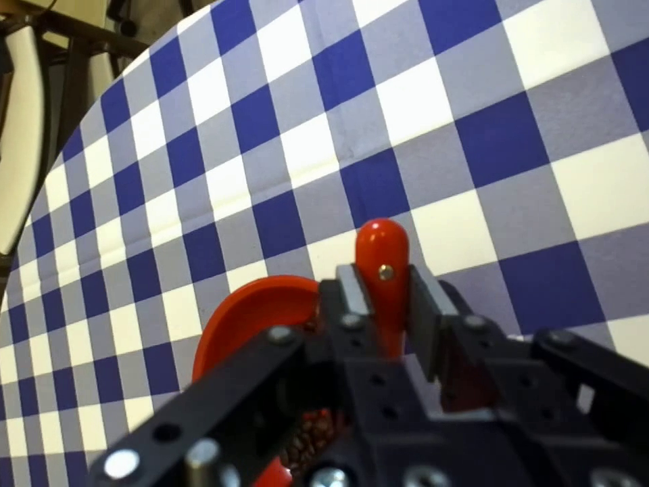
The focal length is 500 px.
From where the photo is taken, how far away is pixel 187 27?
0.42m

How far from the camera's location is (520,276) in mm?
286

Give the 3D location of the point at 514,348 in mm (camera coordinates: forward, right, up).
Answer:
(124, 46, -25)

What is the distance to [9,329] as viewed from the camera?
1.910ft

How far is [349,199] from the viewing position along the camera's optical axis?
1.117 ft

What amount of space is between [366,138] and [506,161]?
9.1 cm

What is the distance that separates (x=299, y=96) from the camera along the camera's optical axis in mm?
362

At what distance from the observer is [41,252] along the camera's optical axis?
54.3 cm

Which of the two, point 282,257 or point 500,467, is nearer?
point 500,467

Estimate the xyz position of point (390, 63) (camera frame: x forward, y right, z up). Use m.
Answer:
(0.326, 0.042, 0.117)

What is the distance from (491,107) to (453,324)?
20.3 centimetres

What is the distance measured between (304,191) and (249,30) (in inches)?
5.52

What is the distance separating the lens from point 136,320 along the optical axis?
1.492 ft

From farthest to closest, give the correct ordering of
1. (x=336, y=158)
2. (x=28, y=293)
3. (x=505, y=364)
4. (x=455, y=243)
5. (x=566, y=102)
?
(x=28, y=293)
(x=336, y=158)
(x=455, y=243)
(x=566, y=102)
(x=505, y=364)

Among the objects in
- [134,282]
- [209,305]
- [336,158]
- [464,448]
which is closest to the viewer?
[464,448]

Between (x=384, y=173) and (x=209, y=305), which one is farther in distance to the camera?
(x=209, y=305)

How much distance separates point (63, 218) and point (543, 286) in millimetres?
470

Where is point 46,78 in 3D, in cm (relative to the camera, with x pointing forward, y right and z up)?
(88.7, -51.5, 30.6)

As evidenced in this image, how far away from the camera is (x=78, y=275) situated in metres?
0.50

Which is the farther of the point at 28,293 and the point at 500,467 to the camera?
the point at 28,293

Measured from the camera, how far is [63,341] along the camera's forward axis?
1.708 ft

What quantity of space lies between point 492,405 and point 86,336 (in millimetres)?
490

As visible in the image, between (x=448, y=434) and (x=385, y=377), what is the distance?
17 mm
